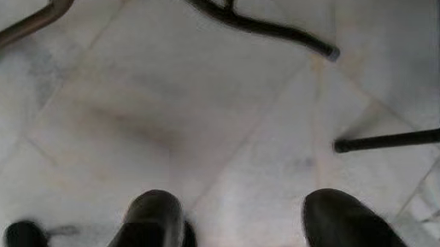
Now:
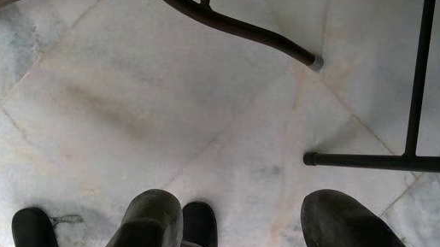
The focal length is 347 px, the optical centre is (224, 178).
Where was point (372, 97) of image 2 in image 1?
[390, 78]
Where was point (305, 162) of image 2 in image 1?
[336, 150]
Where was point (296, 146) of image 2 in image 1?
[325, 136]
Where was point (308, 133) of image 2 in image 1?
[334, 122]
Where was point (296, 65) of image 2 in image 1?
[313, 58]
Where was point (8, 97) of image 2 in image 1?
[32, 127]
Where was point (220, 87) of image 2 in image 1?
[243, 89]
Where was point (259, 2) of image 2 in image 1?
[269, 2]
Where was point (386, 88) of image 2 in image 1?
[402, 69]
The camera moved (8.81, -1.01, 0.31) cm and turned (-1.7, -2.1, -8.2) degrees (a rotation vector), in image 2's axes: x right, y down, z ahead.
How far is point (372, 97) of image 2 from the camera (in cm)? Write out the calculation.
Same point in image 1: (390, 78)
Lens distortion: small
Corrected for the turn = (390, 78) rotated by (1.7, 2.1, 8.2) degrees = (421, 91)
Parallax in x = 421 - 372 = 49 px
Pixels from centre = 421 - 224 = 197 px
Depth = (focal length × move right - pixels from centre × move ahead) / parallax = (347 × 8.81 - 197 × 0.31) / 49 = (3057.07 - 61.07) / 49 = 2996 / 49 = 61.1 cm
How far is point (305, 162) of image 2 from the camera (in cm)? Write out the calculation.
Same point in image 1: (336, 150)
Lens distortion: small
Corrected for the turn = (336, 150) rotated by (1.7, 2.1, 8.2) degrees = (354, 157)
Parallax in x = 354 - 305 = 49 px
Pixels from centre = 354 - 224 = 130 px
Depth = (focal length × move right - pixels from centre × move ahead) / parallax = (347 × 8.81 - 130 × 0.31) / 49 = (3057.07 - 40.3) / 49 = 3016.77 / 49 = 61.6 cm
